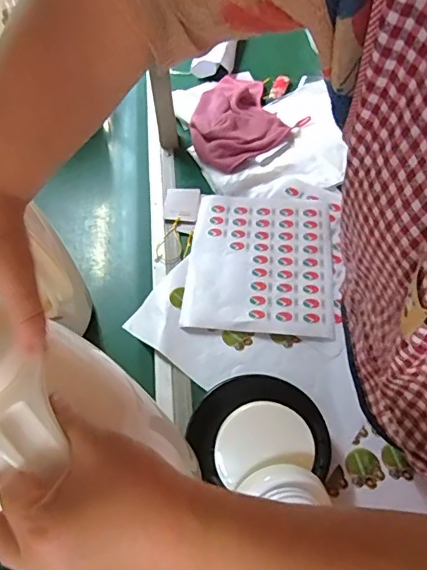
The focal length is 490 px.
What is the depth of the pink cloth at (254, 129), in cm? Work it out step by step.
Edge pixels: (190, 129), (310, 119)
Physical size ≈ 20.4 cm
Size in pixels = √((310 - 190)² + (129 - 119)²) = 120 px
Distance from the camera = focal length × physical size / size in pixels = 490 × 20.4 / 120 = 83.3 cm
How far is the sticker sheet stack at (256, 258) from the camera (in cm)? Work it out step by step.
Edge pixels: (184, 286), (334, 285)
Physical size ≈ 20.2 cm
Size in pixels = √((334 - 184)² + (286 - 285)²) = 150 px
Distance from the camera = focal length × physical size / size in pixels = 490 × 20.2 / 150 = 66.0 cm
